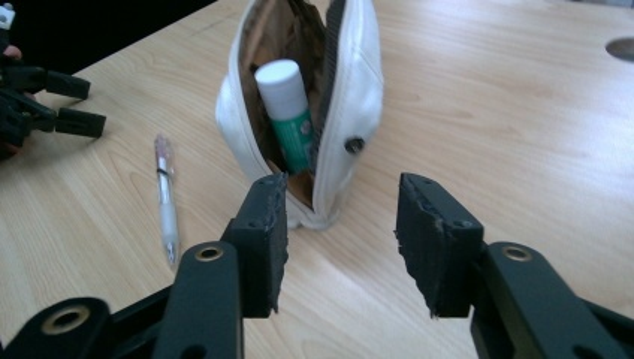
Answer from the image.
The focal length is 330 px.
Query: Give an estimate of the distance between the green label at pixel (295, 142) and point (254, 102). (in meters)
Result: Approximately 0.033 m.
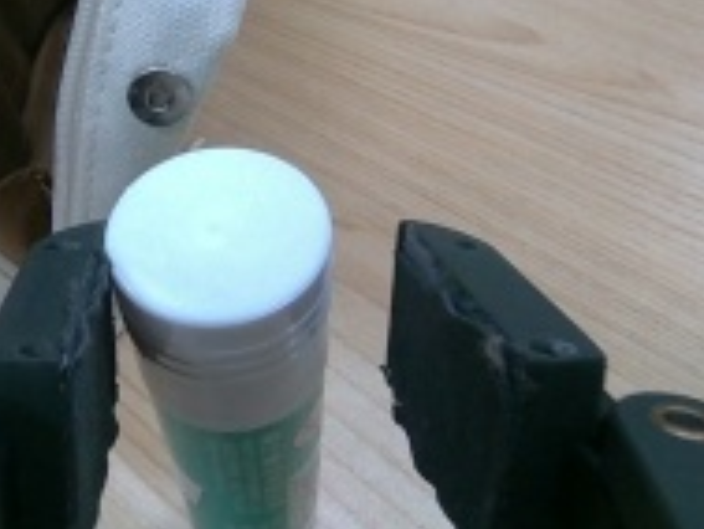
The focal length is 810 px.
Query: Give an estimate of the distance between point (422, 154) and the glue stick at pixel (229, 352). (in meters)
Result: Approximately 0.153 m.
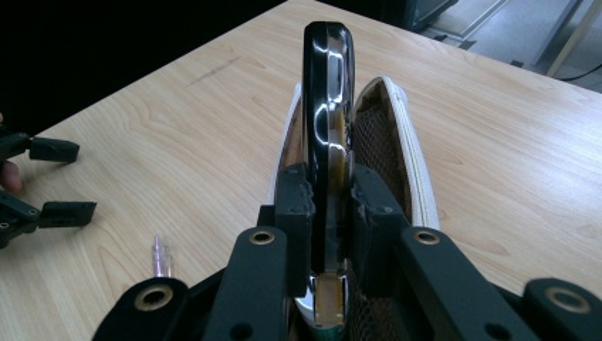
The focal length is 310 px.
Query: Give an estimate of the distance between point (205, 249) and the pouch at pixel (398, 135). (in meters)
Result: Approximately 0.184 m.
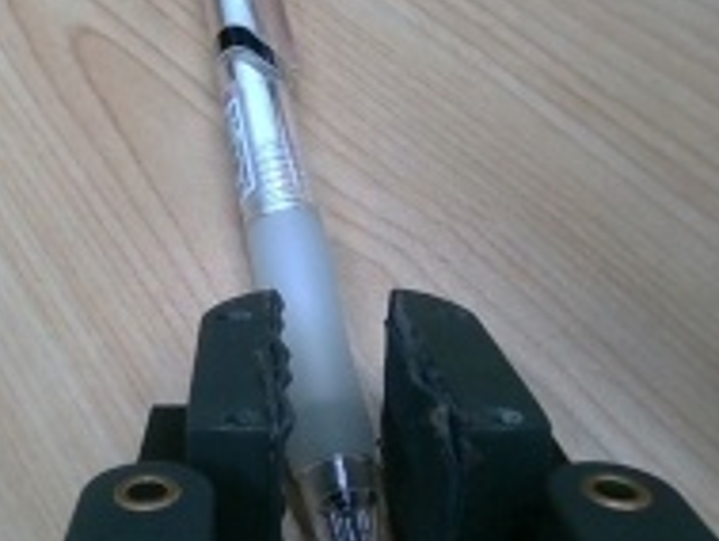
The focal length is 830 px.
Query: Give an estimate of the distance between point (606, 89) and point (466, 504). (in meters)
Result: Approximately 0.098 m.
